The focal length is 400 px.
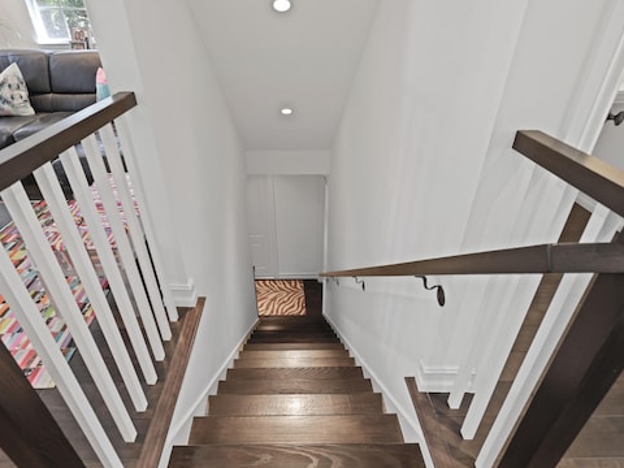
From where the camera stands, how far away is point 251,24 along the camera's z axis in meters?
2.22

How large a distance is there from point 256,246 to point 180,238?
154 inches

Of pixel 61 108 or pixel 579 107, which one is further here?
pixel 61 108

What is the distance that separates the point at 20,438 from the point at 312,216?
481cm

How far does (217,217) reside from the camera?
9.14 ft

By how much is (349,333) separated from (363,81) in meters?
2.16

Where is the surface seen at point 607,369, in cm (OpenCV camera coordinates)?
(51, 24, 72)

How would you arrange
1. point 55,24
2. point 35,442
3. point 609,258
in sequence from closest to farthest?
point 609,258, point 35,442, point 55,24

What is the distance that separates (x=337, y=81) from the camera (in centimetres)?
277

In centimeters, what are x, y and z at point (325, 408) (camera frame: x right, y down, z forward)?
(6, 86, 200)

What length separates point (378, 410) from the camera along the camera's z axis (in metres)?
2.07

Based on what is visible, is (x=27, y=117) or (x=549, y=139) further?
(x=27, y=117)

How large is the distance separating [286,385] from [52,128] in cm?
191

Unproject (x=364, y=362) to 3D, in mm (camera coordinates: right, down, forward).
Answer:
(360, 886, 2825)

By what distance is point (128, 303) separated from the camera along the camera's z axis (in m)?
1.39

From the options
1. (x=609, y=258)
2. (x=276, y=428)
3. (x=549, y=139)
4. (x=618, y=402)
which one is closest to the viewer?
(x=609, y=258)

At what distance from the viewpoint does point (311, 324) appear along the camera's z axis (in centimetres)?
532

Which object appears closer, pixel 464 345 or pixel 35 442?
pixel 35 442

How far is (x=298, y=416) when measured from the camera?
1.89 metres

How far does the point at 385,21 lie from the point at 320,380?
202 centimetres

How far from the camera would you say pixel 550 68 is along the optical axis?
3.20 ft

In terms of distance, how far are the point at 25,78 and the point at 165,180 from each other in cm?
331

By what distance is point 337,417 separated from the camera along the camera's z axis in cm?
187
